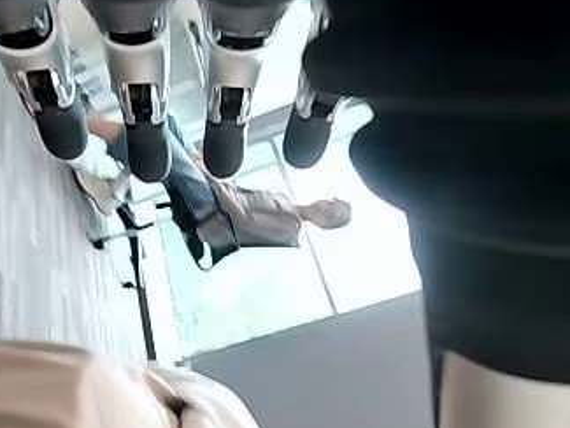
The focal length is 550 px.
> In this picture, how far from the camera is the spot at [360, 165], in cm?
Close to 8.7 cm.
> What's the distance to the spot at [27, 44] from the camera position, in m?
Estimated at 0.131 m.
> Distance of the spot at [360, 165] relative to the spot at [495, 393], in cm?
Close to 4.8 cm.
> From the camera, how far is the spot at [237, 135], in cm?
The spot at [237, 135] sits about 17.9 cm away.
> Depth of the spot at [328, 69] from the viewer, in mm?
77 mm, roughly.
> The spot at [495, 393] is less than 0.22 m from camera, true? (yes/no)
yes
